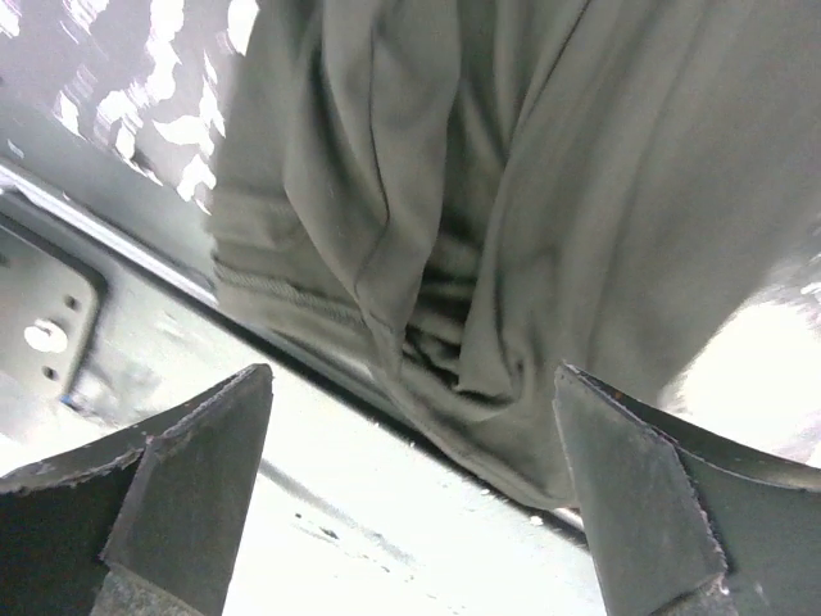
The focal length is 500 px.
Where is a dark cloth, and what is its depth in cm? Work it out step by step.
Position in the image: (475, 193)
Edge pixels: (216, 254), (779, 254)
Size in the image = 779 − 216 = 563 px
Real size ≈ 21.1 cm
Distance = focal length × real size / size in the image = 500 × 21.1 / 563 = 18.7 cm
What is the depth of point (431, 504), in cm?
22.1
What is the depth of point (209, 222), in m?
0.20
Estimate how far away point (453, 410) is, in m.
0.21
